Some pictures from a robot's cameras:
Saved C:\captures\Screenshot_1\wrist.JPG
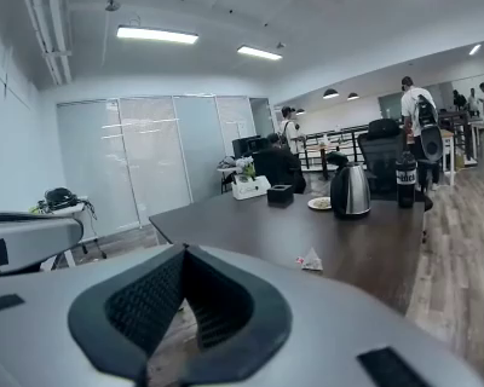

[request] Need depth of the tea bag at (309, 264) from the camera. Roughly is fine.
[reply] Around 0.5 m.
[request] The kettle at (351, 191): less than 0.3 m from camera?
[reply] No.
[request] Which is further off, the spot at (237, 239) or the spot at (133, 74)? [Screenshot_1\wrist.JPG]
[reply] The spot at (133, 74).
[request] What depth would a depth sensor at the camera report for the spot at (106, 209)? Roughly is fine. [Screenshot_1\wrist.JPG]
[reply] Around 2.5 m.
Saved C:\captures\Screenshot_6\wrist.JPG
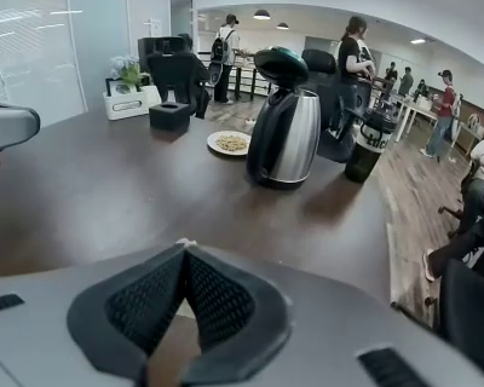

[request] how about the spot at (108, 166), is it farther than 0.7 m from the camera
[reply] No.
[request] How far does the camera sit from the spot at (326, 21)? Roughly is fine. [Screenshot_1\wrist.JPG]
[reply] Around 3.1 m.
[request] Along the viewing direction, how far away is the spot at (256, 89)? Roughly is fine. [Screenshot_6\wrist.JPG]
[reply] Around 4.1 m.
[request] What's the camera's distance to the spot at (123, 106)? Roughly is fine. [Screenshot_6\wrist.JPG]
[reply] Around 0.6 m.
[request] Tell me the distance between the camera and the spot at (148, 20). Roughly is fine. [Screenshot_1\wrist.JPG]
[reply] Around 1.9 m.
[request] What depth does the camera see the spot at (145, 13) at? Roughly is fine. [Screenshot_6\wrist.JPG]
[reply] Around 2.0 m.
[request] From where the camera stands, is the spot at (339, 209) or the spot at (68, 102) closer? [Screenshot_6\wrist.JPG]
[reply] The spot at (339, 209).
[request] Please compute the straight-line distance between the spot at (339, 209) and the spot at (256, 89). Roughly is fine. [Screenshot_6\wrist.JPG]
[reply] Around 4.5 m.
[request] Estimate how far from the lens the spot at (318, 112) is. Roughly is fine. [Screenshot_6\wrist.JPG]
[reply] Around 0.4 m.
